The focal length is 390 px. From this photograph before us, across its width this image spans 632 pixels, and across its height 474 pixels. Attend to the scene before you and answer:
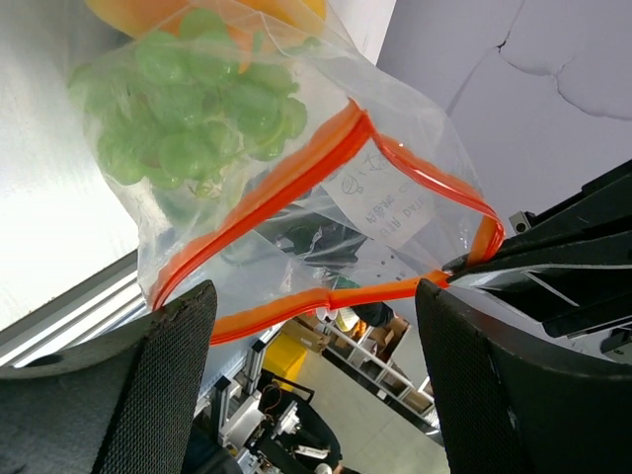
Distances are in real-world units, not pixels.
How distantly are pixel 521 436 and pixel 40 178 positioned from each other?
30.5cm

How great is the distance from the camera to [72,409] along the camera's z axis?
0.063 meters

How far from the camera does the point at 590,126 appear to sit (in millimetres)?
567

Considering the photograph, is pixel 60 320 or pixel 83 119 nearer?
pixel 83 119

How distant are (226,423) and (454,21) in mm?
1048

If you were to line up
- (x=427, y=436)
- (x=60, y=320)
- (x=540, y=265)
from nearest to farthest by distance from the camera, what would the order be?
(x=540, y=265), (x=60, y=320), (x=427, y=436)

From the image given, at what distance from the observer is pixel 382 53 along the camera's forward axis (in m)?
0.682

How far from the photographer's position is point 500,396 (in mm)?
78

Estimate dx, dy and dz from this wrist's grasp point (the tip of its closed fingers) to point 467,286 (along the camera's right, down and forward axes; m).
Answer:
(0.078, 0.006, 0.048)

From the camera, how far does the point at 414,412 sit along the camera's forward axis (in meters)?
4.217

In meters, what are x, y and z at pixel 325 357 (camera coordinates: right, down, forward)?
(0.069, 1.370, 4.485)

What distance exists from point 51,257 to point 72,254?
1.7 centimetres

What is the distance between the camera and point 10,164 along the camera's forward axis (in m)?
0.238

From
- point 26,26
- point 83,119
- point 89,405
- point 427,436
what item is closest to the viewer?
point 89,405

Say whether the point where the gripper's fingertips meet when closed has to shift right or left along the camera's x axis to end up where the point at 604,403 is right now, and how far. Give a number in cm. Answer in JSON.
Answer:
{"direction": "right", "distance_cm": 3.9}

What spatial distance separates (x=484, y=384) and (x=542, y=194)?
26.66 inches

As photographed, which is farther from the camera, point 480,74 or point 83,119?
point 480,74

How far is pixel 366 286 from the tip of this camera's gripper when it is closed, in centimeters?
7.6

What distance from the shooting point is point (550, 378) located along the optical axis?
0.061 metres

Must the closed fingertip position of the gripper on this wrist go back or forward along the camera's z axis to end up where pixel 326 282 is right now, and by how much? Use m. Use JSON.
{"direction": "forward", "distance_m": 0.076}

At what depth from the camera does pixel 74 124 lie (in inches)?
10.17

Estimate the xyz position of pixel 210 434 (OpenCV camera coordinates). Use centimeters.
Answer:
(-29.0, 52.0, 102.3)

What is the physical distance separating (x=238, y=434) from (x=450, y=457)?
3.610 ft

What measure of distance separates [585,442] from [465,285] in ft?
0.468

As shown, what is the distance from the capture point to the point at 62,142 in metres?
0.259

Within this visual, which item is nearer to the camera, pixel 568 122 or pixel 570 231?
pixel 570 231

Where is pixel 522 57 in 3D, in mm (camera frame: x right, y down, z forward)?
(303, -272, 569)
